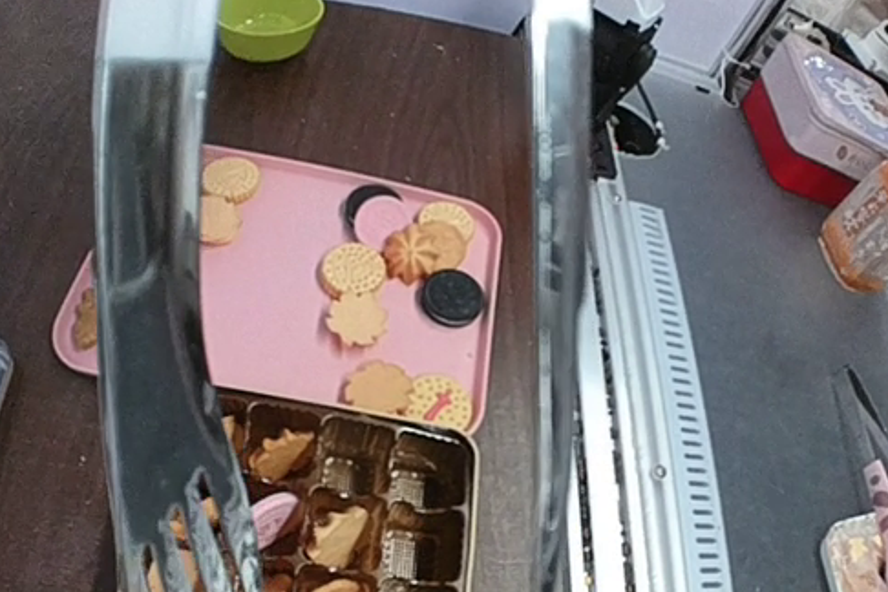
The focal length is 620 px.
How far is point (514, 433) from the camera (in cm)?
42.5
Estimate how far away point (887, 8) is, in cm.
104.2
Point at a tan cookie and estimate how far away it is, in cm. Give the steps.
Position in the image: (379, 384)
Endpoints: (348, 379), (410, 393)
Span in pixels = √((410 - 348)² + (393 - 379)²) = 64 px
Real span ≈ 4.2 cm
Distance from the camera = focal length · real span / span in pixels = 620 · 4.2 / 64 = 40.7 cm
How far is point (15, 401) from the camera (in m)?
0.313
